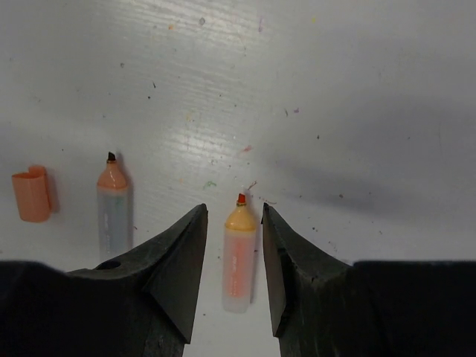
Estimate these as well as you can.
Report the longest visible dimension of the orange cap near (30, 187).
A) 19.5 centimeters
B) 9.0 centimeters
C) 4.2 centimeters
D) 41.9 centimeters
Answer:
C
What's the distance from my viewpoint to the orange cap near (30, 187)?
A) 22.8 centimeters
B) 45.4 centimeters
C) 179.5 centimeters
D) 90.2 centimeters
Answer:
A
